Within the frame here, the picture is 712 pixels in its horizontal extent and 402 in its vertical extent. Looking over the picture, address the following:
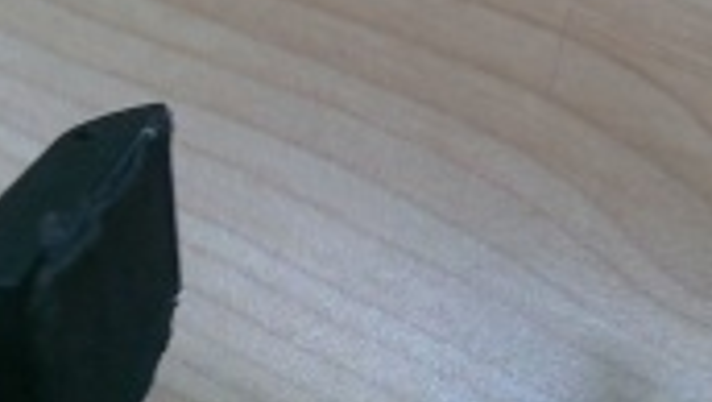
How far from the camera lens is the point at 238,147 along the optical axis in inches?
6.07

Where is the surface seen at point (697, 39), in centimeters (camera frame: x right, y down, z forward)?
(6.3, -3.0, 16.0)

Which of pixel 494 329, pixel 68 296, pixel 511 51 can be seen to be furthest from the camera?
pixel 511 51

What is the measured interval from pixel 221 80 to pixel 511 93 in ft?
0.17

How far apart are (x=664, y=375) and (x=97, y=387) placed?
0.294 feet

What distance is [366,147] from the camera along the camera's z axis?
6.04 inches

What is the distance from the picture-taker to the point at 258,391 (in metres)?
0.14

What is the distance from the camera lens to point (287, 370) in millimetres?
138

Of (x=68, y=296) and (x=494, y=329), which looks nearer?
(x=68, y=296)

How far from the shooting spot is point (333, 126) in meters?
0.15

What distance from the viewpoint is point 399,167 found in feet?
0.50

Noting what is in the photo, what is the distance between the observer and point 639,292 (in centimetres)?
14.1

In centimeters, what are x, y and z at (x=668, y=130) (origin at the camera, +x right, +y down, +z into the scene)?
(5.4, -1.2, 15.3)

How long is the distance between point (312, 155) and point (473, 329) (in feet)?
0.13

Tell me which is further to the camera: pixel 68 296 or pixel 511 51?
pixel 511 51

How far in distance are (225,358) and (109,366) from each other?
2.35 inches

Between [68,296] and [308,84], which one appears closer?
[68,296]

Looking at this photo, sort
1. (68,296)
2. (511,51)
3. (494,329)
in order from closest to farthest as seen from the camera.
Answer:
(68,296), (494,329), (511,51)

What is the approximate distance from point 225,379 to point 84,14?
0.07 metres

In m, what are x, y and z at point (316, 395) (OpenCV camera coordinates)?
(-0.006, 0.028, 0.137)

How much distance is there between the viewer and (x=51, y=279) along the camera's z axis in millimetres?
69

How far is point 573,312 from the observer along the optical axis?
5.52 inches
